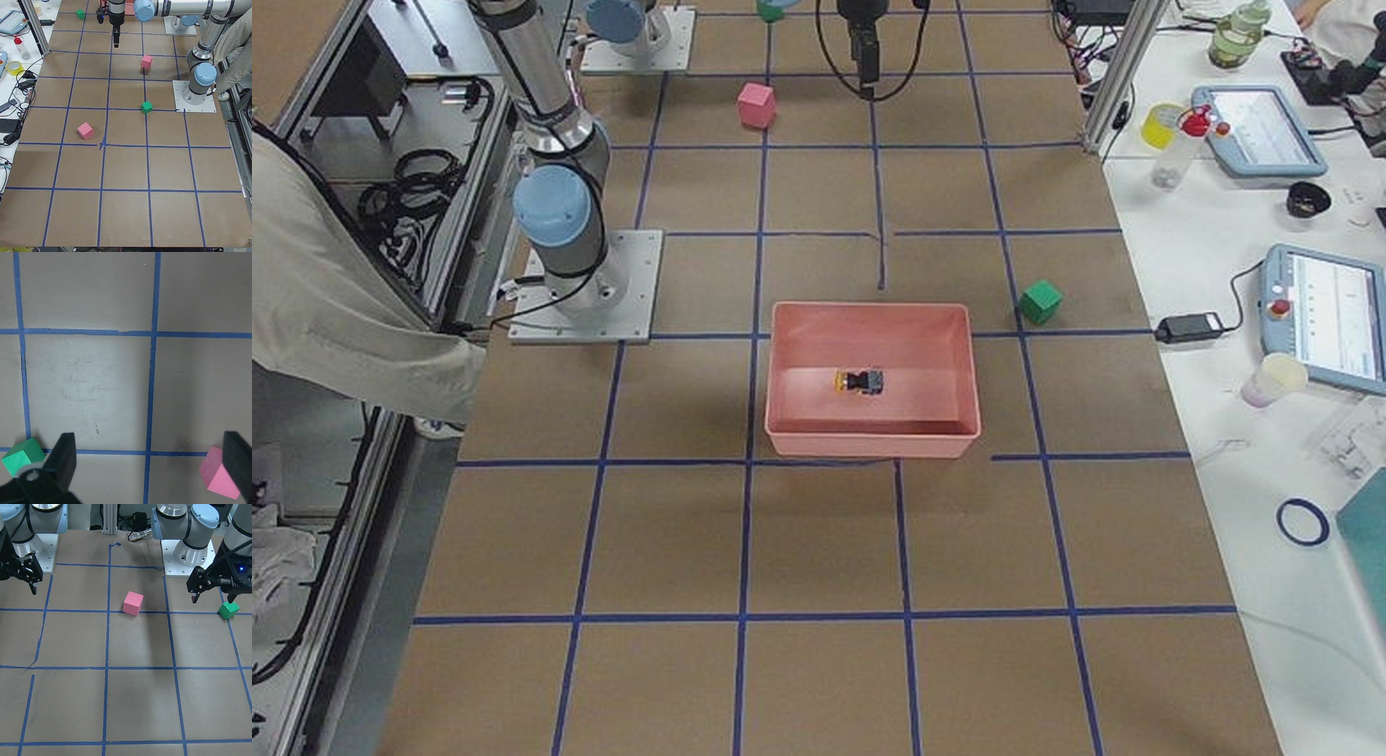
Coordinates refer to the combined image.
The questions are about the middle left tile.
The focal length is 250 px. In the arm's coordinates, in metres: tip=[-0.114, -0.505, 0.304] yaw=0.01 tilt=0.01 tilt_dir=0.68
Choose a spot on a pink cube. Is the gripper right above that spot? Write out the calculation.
Pink cube: at (215, 475)
Going straight down, the gripper lands at: (139, 365)
Error right in the image ≈ 0.134 m
Error up in the image ≈ -0.191 m
Image right, in the arm's axes = (cos(yaw), sin(yaw)) = (cos(0.01), sin(0.01)) = (1.000, 0.010)
Image up, in the arm's axes = (-sin(yaw), cos(yaw)) = (-0.010, 1.000)
Move = error right · image right + error up · image up = 0.134 · (1.000, 0.010) + (-0.191) · (-0.010, 1.000) = (0.136, -0.190) m
Goal = tip + move = (-0.114, -0.505) + (0.136, -0.190) = (0.022, -0.695) m
Length of the move = √(0.136² + (-0.190)²) = 0.234 m
Lined up (within 0.02 m)? 0.234 ≥ 0.02, so no
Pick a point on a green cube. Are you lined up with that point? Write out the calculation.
Green cube: at (23, 456)
Going straight down, the gripper lands at: (139, 365)
Error right in the image ≈ -0.214 m
Error up in the image ≈ -0.157 m
Image right, in the arm's axes = (cos(yaw), sin(yaw)) = (cos(0.01), sin(0.01)) = (1.000, 0.010)
Image up, in the arm's axes = (-sin(yaw), cos(yaw)) = (-0.010, 1.000)
Move = error right · image right + error up · image up = -0.214 · (1.000, 0.010) + (-0.157) · (-0.010, 1.000) = (-0.212, -0.159) m
Goal = tip + move = (-0.114, -0.505) + (-0.212, -0.159) = (-0.326, -0.664) m
Length of the move = √((-0.212)² + (-0.159)²) = 0.265 m
Lined up (within 0.02 m)? 0.265 ≥ 0.02, so no
